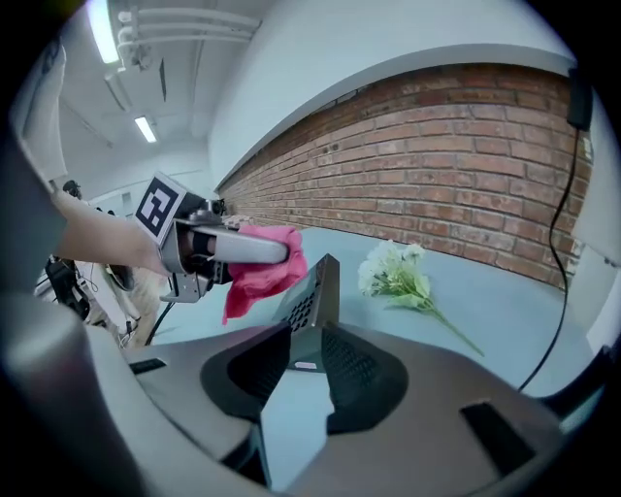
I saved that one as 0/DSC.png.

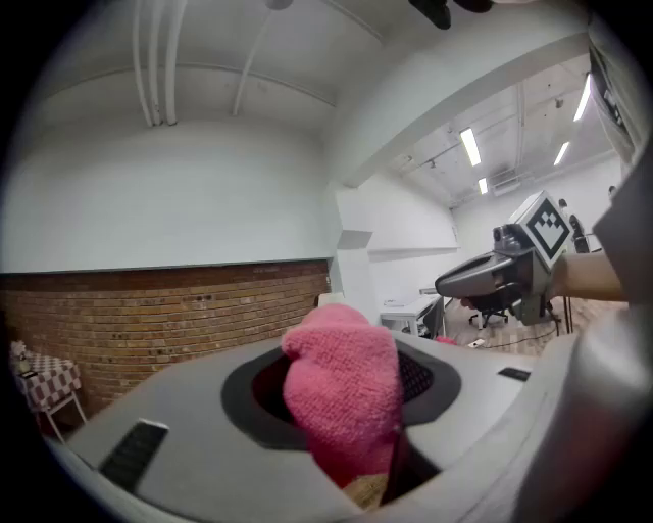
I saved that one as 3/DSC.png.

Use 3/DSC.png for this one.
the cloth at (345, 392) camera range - 5.6 cm
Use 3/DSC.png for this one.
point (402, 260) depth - 229.4 cm
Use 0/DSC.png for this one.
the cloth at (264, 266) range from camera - 14.9 cm
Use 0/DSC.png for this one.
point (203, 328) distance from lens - 23.3 cm
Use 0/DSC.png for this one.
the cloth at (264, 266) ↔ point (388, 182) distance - 57.6 cm
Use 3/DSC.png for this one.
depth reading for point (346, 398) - 5.4 cm
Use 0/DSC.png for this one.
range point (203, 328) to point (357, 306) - 31.4 cm
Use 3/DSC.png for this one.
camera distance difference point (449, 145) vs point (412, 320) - 82.2 cm
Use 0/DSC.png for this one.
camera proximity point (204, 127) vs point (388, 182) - Point (388, 182)
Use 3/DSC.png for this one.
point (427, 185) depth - 348.3 cm
